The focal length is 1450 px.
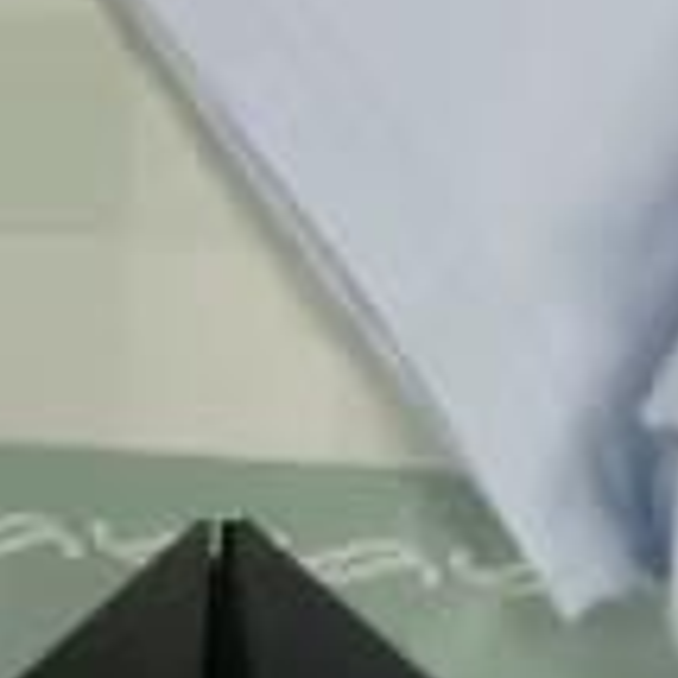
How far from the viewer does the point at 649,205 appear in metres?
0.288

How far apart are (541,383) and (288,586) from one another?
0.138 meters

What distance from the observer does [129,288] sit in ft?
0.949

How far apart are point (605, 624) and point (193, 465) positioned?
0.092 metres

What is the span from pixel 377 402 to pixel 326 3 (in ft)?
0.265

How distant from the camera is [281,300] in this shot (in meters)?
0.291

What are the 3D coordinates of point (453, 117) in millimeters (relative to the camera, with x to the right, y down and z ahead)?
(22, -43, 282)

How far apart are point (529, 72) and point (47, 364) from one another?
0.112 metres

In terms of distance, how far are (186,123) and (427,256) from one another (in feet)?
0.178

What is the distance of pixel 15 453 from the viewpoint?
0.976ft

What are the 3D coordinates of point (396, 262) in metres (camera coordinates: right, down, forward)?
(0.011, -0.015, 0.290)

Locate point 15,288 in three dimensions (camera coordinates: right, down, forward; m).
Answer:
(-0.065, -0.010, 0.288)

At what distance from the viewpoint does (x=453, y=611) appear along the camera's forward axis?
310 millimetres

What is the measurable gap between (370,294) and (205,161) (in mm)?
42

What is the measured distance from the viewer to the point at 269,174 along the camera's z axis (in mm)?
284

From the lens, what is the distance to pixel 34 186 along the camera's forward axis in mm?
283

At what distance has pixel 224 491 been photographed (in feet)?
0.989

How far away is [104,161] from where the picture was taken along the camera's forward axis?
28.2cm
